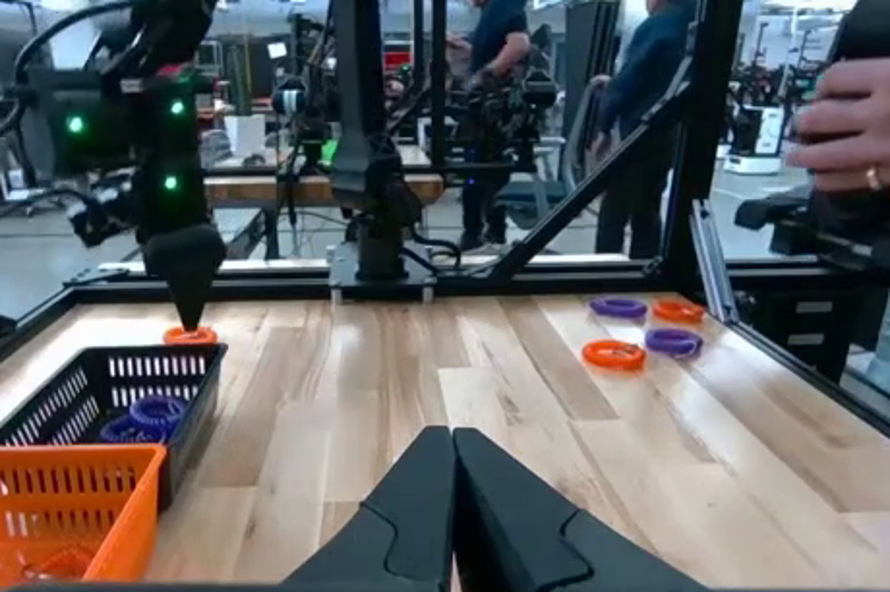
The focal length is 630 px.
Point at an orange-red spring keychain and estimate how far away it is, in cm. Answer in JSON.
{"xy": [612, 355], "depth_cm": 57.6}
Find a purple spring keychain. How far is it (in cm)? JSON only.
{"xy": [676, 343], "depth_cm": 60.3}
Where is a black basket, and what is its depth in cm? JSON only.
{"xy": [113, 376], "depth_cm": 48.7}
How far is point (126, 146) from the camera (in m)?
0.464
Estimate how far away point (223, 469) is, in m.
0.425
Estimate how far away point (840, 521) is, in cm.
37.0
